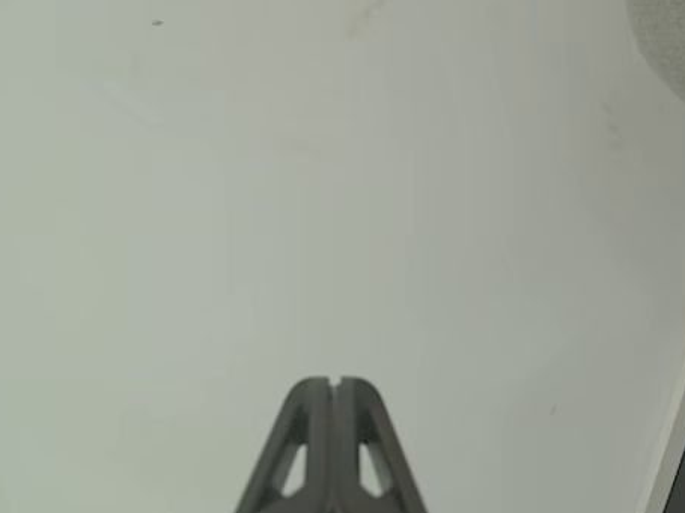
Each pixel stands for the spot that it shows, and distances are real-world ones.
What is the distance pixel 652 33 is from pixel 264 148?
0.356 metres

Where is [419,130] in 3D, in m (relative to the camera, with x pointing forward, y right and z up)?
(0.649, 0.064, 0.108)

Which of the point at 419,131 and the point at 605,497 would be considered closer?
the point at 419,131

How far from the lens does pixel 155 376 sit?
70.2 cm

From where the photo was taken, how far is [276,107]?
2.093 ft

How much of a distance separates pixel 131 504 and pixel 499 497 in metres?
0.393

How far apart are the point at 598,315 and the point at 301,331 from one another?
0.289 meters

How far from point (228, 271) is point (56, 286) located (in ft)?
0.520

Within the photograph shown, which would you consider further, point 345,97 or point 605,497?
point 605,497

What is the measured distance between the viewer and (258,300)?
2.247 ft

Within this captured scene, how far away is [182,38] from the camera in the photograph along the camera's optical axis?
620mm

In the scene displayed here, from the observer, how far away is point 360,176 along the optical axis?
25.90 inches

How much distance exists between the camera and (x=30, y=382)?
697 millimetres

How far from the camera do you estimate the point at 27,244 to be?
660mm

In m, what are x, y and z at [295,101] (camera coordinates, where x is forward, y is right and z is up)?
(0.637, -0.041, 0.129)

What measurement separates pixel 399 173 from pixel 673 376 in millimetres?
353

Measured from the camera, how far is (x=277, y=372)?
70.6 centimetres

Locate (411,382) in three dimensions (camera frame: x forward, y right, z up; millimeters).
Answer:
(716, 67, -126)

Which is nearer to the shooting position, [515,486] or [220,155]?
[220,155]

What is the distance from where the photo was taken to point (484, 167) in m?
0.661

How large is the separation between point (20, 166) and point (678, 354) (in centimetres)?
64.5
